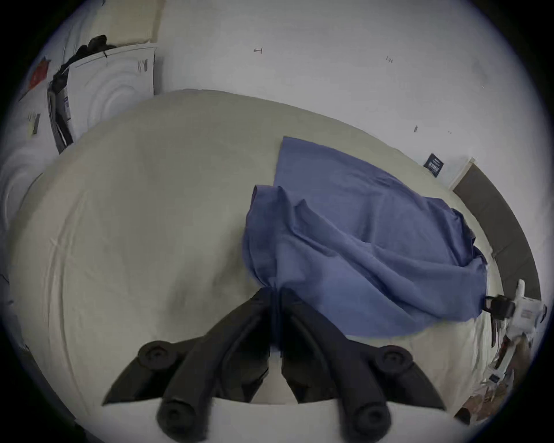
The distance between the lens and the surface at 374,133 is 74.7 cm.
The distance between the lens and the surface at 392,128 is 69.0 cm.
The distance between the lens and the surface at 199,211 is 16.9 cm.
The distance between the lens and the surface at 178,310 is 10.7 cm.
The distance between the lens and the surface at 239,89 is 69.0 cm.
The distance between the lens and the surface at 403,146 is 74.7 cm.
